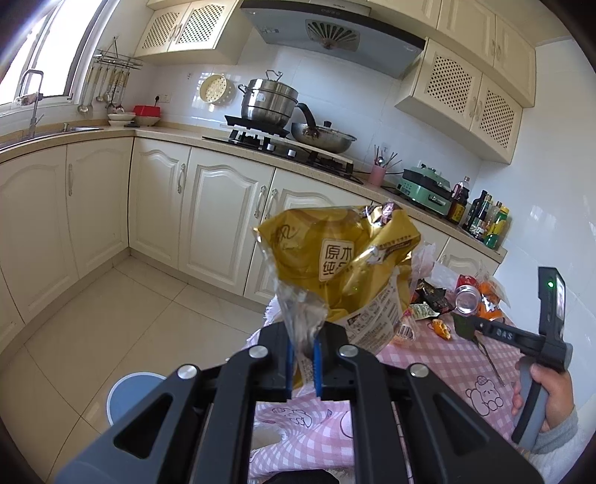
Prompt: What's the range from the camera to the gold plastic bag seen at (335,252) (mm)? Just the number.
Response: 125

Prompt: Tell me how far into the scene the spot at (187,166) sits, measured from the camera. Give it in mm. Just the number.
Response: 903

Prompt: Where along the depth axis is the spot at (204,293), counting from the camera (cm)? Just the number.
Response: 118.2

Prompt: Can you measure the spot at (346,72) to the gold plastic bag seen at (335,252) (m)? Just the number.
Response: 1.508

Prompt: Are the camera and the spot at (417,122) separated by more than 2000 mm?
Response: No.

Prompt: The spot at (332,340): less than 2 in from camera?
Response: No.

